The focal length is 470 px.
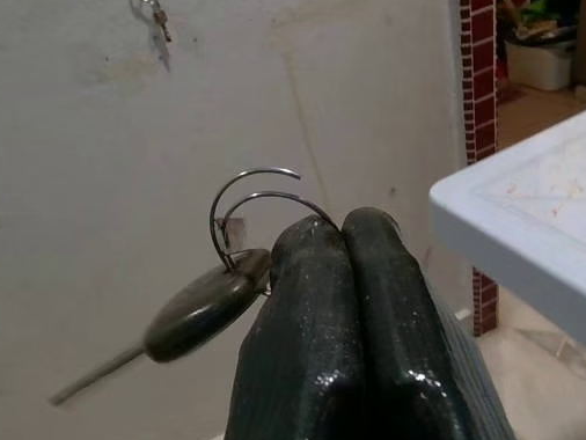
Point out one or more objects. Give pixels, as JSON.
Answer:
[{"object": "wire ring", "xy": [213, 220]}]

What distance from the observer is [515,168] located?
1.311 ft

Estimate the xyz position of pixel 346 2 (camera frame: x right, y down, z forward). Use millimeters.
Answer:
(85, -342, 724)

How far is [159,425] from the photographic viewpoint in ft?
2.953

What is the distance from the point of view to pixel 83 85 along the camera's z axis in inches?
24.67

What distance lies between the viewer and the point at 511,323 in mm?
1129

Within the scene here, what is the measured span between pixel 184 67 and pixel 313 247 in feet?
2.117

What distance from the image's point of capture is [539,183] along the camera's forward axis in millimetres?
374

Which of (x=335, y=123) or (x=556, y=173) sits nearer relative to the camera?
(x=556, y=173)

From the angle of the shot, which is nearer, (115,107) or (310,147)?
(115,107)

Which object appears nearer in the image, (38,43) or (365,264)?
(365,264)

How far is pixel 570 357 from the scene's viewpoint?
1.022 metres

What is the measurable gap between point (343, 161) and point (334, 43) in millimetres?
201

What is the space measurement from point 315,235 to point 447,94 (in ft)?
2.773

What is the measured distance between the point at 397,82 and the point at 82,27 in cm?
50.2

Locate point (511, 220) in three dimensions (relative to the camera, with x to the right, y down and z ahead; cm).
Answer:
(16.2, 0.0, 34.5)

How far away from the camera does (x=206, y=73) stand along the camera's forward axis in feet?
2.233

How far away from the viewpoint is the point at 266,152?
0.771 metres
